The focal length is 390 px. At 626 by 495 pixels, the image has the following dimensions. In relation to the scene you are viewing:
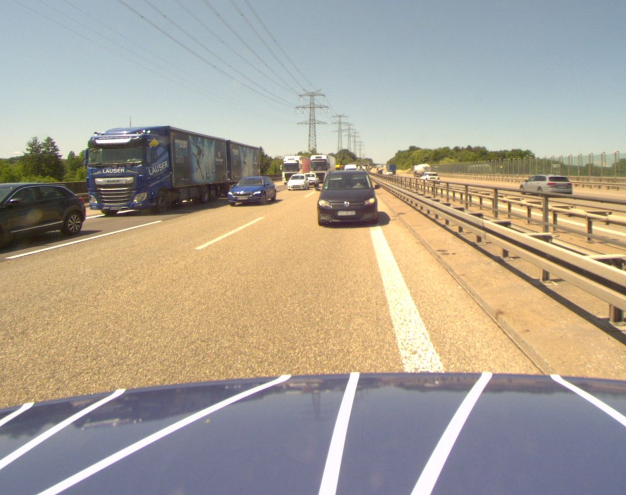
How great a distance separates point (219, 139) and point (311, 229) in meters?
15.2

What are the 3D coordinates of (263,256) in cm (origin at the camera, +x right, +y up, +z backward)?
(-99, -14, -841)

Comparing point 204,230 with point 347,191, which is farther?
point 347,191

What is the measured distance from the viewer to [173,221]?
50.3 feet

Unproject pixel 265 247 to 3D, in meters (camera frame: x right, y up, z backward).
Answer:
(-1.04, 0.05, -9.33)

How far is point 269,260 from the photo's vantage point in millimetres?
7991

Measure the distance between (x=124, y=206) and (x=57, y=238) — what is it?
4.33 meters

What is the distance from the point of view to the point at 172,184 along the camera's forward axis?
18661 millimetres

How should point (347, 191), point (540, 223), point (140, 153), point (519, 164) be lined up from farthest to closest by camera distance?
point (519, 164) → point (140, 153) → point (347, 191) → point (540, 223)

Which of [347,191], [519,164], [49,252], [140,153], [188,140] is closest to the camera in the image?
[49,252]

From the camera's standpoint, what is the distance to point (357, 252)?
8363mm

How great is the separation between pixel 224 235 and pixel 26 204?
4.85 m

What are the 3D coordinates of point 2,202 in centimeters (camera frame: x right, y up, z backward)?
(-717, 114, -993)

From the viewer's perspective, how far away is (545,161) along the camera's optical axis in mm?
45695

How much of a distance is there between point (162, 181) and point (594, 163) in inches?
1570

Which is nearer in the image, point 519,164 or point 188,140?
point 188,140

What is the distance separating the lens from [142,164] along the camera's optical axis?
16.4 metres

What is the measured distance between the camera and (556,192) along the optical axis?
69.6ft

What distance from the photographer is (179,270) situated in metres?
7.61

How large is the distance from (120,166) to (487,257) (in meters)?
14.9

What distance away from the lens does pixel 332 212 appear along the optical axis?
10821mm

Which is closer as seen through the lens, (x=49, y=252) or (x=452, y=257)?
(x=452, y=257)

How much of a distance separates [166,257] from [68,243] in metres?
4.17
